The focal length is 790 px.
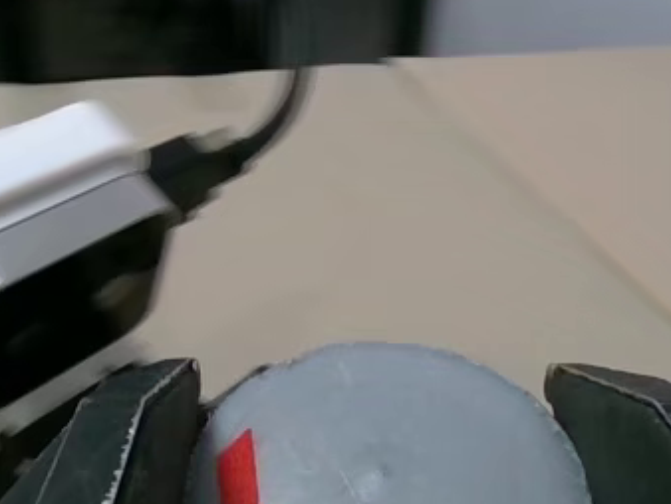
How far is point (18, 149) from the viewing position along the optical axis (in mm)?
132

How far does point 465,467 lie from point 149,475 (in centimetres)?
3.5

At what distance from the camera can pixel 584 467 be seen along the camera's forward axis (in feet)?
0.305

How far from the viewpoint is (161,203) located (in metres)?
0.140

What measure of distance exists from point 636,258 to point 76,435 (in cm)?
41.5

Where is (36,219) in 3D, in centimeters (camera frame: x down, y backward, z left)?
(-0.5, -12.8, 4.9)

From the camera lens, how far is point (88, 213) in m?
0.132

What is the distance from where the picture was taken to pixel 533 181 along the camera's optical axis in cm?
52.1

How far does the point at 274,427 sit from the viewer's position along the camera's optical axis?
9.0cm

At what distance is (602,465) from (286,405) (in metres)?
0.037

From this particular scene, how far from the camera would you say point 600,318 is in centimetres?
39.0

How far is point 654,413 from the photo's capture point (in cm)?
7.8

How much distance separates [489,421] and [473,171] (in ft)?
1.477

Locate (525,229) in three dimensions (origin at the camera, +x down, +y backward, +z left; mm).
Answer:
(-13, -465, -111)

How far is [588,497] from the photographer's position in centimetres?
8.6

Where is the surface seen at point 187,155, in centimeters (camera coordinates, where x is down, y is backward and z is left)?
(-2.0, -16.9, 3.2)
